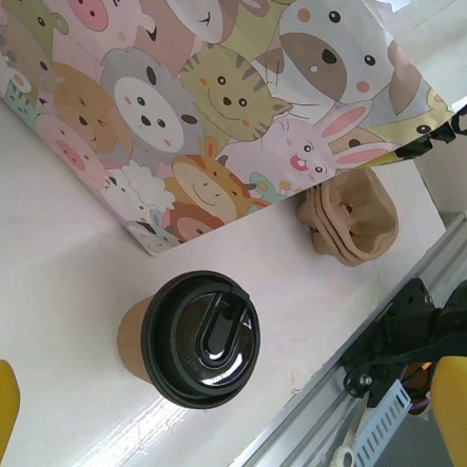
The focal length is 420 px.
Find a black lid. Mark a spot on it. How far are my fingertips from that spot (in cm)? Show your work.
Where the fingertips would meet: pixel (223, 380), depth ≈ 9.4 cm
Black lid: pixel (200, 334), depth ≈ 25.9 cm
Forward = object depth − fingertip depth = 25.9 − 9.4 = 16.5 cm
Right of the fingertips ≈ -1.2 cm
Down from the fingertips ≈ 3.3 cm
Total distance = √(forward² + right² + down²) = √(16.5² + (-1.2)² + 3.3²) = 16.9 cm
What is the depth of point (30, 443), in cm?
28.4
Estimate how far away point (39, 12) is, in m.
0.229
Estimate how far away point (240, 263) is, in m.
0.421
